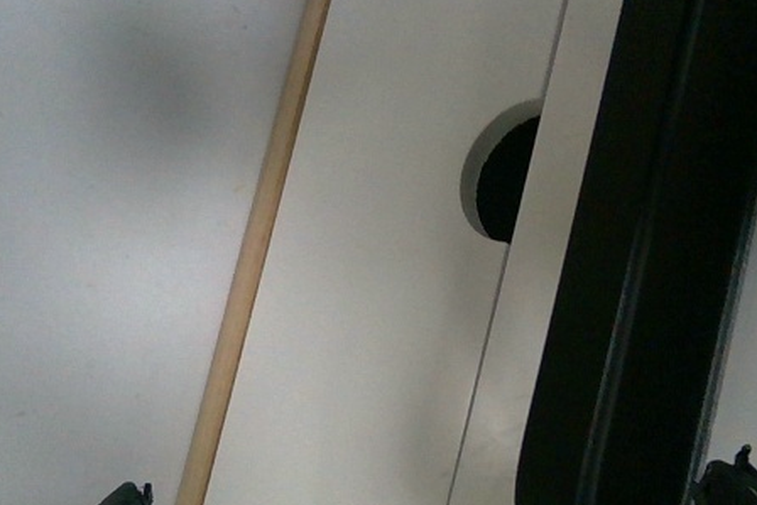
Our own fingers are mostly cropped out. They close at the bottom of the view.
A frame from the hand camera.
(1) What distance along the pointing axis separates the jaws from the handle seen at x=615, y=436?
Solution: 18 millimetres.
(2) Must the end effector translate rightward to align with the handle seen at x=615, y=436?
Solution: Yes.
